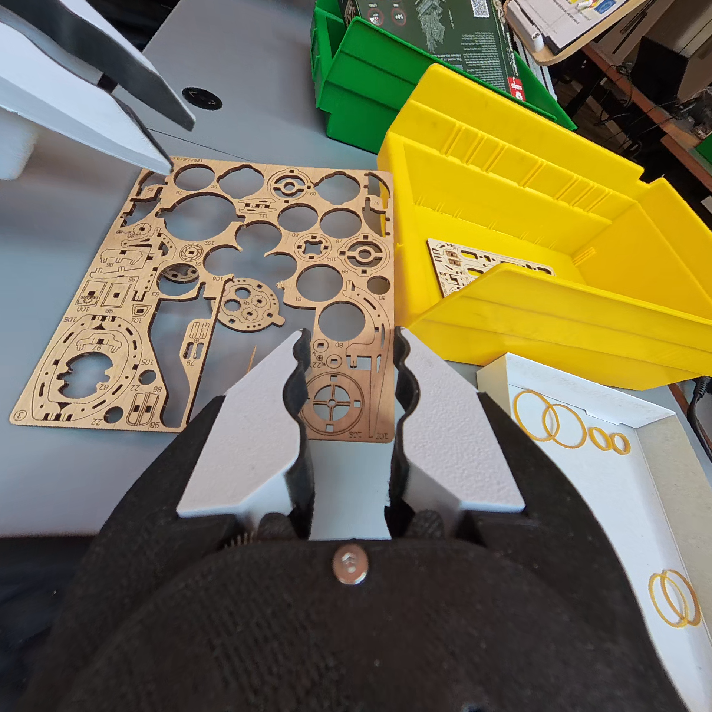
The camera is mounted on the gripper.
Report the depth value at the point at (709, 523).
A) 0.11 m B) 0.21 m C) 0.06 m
B

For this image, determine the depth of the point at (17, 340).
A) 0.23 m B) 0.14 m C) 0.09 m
B

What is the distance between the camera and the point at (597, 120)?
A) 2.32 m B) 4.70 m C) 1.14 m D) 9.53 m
A

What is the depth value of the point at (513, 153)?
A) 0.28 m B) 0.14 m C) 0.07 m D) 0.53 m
A

